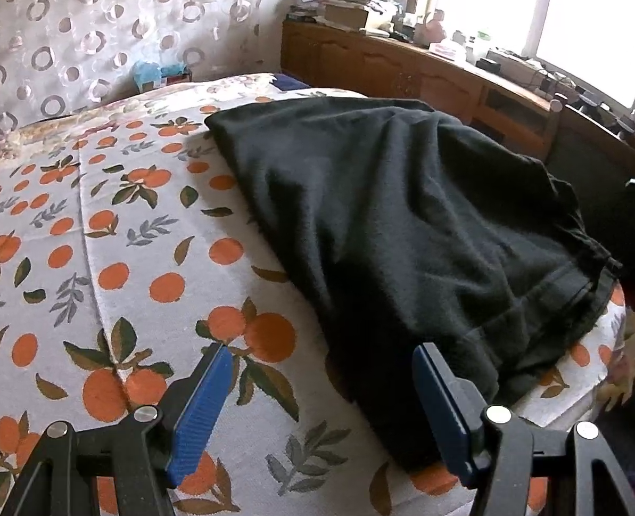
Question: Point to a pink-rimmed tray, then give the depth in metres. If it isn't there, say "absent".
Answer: absent

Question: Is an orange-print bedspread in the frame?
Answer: Yes

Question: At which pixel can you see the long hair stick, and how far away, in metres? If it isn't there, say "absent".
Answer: absent

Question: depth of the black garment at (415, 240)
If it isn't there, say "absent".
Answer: 0.167 m

